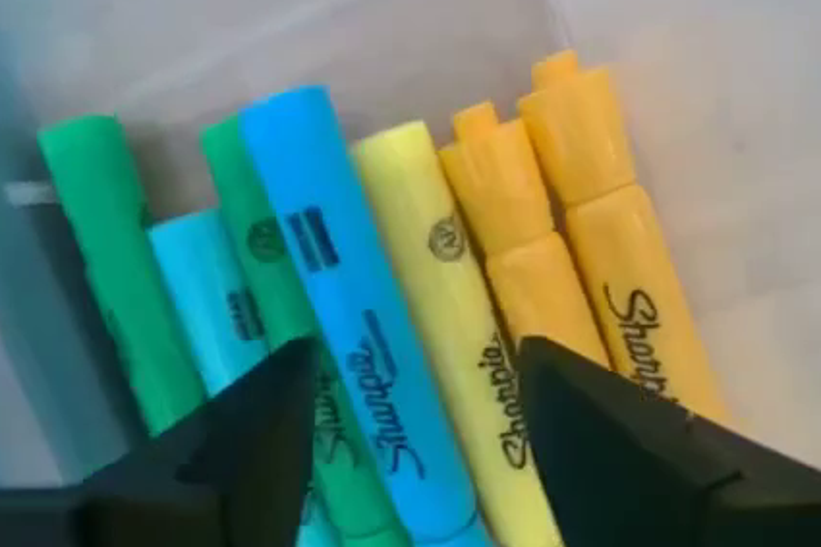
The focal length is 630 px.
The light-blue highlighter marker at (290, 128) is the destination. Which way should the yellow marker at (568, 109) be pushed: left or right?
left
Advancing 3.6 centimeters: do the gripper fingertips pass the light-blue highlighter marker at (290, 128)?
Yes.
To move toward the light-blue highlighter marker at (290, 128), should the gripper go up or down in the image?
up
